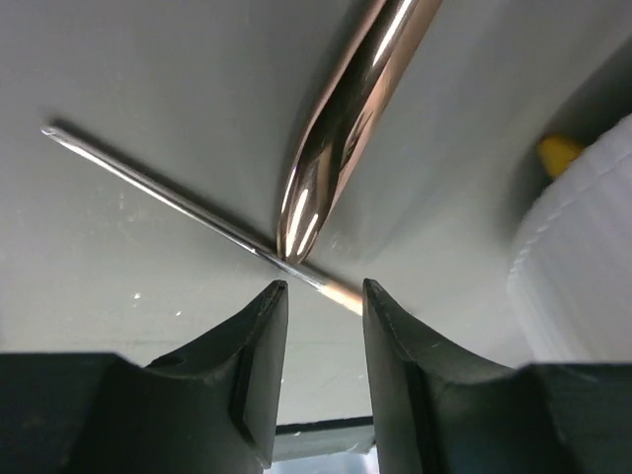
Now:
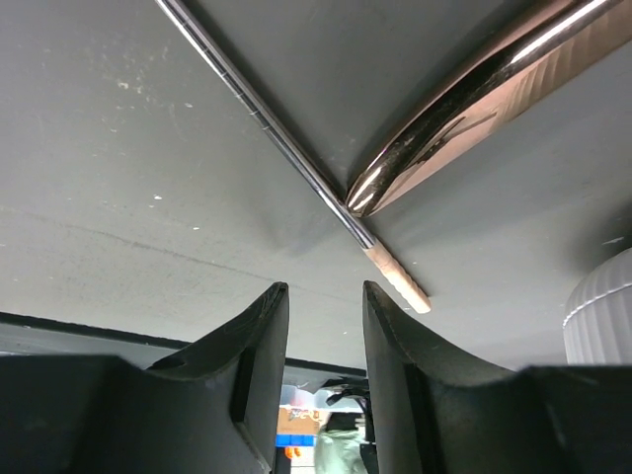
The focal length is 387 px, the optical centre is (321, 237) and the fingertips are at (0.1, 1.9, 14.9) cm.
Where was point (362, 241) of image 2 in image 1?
[315, 283]
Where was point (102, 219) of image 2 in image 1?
[100, 328]
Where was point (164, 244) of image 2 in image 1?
[159, 335]
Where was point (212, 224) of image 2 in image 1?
[190, 306]
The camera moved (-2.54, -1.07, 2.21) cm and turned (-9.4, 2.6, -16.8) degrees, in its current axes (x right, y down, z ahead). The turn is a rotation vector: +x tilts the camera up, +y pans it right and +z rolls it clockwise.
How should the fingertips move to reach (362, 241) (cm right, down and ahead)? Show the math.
Same point in image 1: (315, 283)
Lens distortion: small
Corrected for the turn = (315, 283) rotated by (9.4, -2.6, 16.8) degrees = (294, 214)
Disparity in x = 294 − 362 = -68 px
Pixels from centre = 294 − 321 = -27 px
Depth = (focal length × move right − pixels from centre × move ahead) / disparity = (387 × (-2.54) − (-27) × 2.21) / (-68) = (-982.98 − (-59.67)) / (-68) = -923.31 / (-68) = 13.6 cm
Right of the camera = (x − centre x) × depth / focal length = (362 − 321) × 13.6 / 387 = 1.4 cm
Down from the camera = (y − centre y) × depth / focal length = (241 − 237) × 13.6 / 387 = 0.1 cm
Offset = (right, down, depth) − fingertips = (1.4, 0.1, 13.6) − (0.1, 1.9, 14.9) = (1.3, -1.8, -1.3) cm
Would closing now pinch that exact spot? no
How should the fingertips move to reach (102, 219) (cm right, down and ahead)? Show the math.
Same point in image 1: (100, 328)
Lens distortion: small
Corrected for the turn = (100, 328) rotated by (9.4, -2.6, 16.8) degrees = (71, 195)
Disparity in x = 71 − 102 = -31 px
Pixels from centre = 71 − 321 = -250 px
Depth = (focal length × move right − pixels from centre × move ahead) / disparity = (387 × (-2.54) − (-250) × 2.21) / (-31) = (-982.98 − (-552.5)) / (-31) = -430.48 / (-31) = 13.9 cm
Right of the camera = (x − centre x) × depth / focal length = (102 − 321) × 13.9 / 387 = -7.9 cm
Down from the camera = (y − centre y) × depth / focal length = (219 − 237) × 13.9 / 387 = -0.6 cm
Offset = (right, down, depth) − fingertips = (-7.9, -0.6, 13.9) − (0.1, 1.9, 14.9) = (-8.0, -2.5, -1.0) cm
Would closing now pinch that exact spot? no
